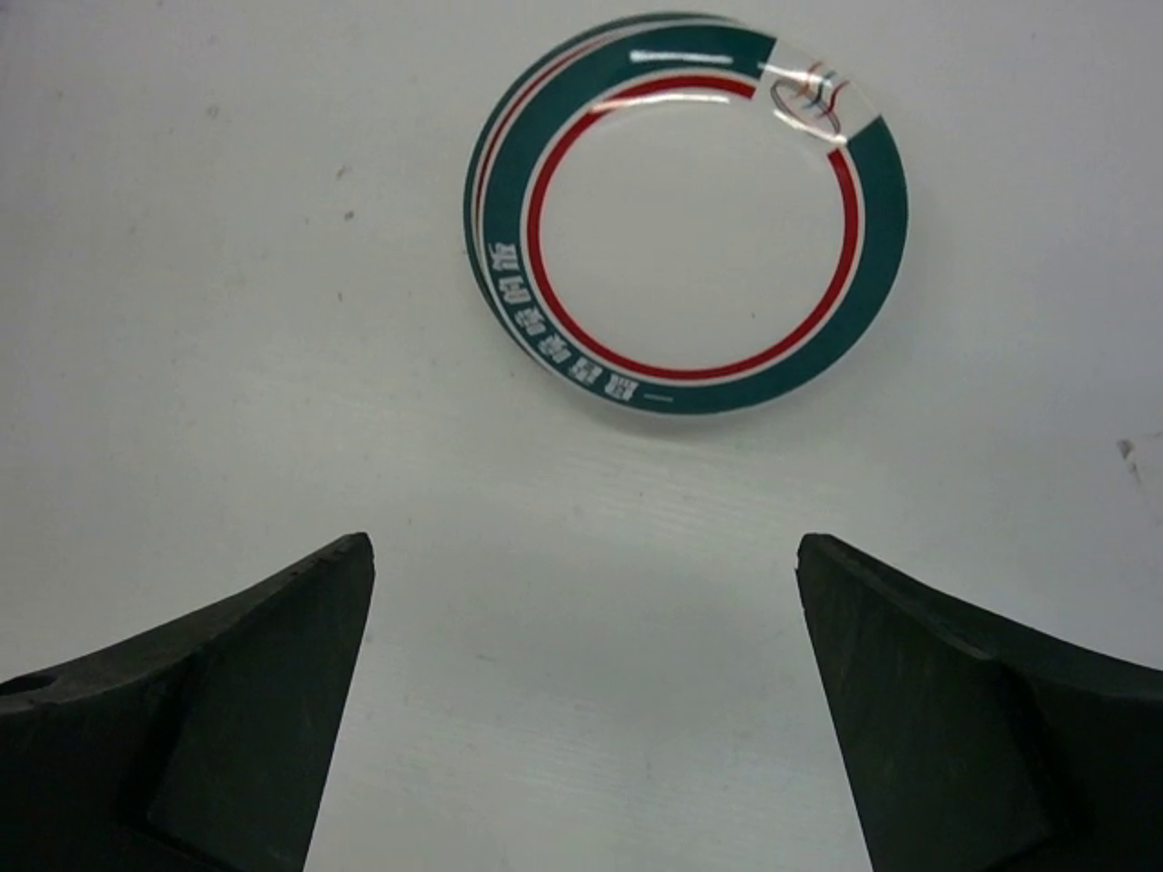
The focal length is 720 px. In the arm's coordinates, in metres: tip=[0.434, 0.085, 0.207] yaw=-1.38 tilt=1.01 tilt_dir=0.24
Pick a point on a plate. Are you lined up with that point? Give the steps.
Plate: at (687, 200)
Where the gripper would land if lowered straight down: (619, 557)
Offset right in the picture: about 0.038 m
Offset up in the picture: about 0.181 m
Picture right, in the arm's axes = (cos(yaw), sin(yaw)) = (cos(-1.38), sin(-1.38)) = (0.190, -0.982)
Picture up, in the arm's axes = (-sin(yaw), cos(yaw)) = (0.982, 0.190)
Move = offset right * picture right + offset up * picture up = 0.038 * (0.190, -0.982) + 0.181 * (0.982, 0.190) = (0.185, -0.003) m
New position = tip + move = (0.434, 0.085) + (0.185, -0.003) = (0.619, 0.082) m
Length of the move = sqrt(0.185^2 + (-0.003)^2) = 0.185 m
Lined up (within 0.02 m)? 0.185 >= 0.02, so no
